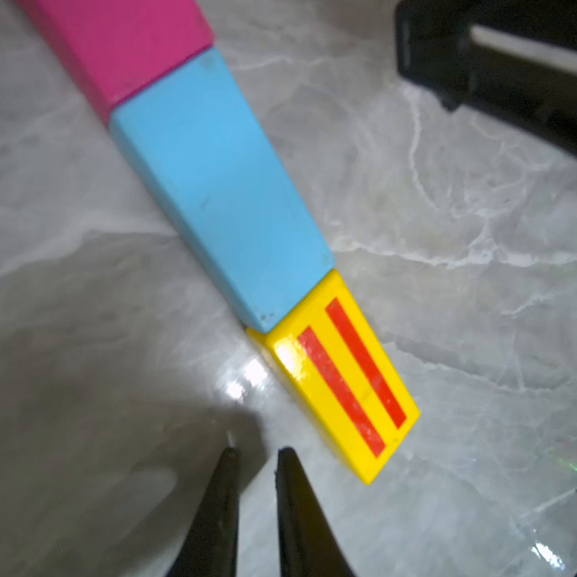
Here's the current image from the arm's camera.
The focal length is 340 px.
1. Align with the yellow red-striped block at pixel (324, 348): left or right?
Right.
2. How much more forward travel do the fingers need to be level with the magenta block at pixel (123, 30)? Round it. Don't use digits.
Two centimetres.
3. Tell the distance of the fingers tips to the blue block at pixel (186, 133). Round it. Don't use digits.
Eight centimetres.
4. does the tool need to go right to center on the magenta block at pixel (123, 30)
No.
